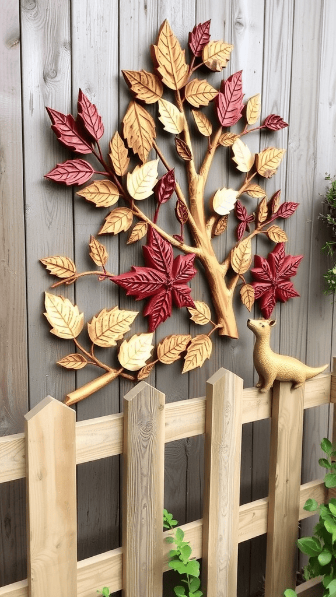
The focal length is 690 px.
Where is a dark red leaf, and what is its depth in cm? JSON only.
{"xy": [230, 100], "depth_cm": 177.6}
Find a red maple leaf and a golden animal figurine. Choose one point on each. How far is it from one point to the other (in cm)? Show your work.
Red maple leaf: pixel (160, 280), depth ≈ 171.5 cm
Golden animal figurine: pixel (276, 361), depth ≈ 173.0 cm
Offset across the image ≈ 35.2 cm
Depth offset = 173.0 − 171.5 = 1.5 cm
Total distance = √(offset across the image² + depth offset²) = √(35.2² + 1.5²) = 35.2 cm
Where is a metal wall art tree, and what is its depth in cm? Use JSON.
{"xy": [188, 212], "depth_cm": 175.1}
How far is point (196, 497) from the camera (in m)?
1.91
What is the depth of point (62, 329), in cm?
160.8
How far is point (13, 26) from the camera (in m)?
1.50
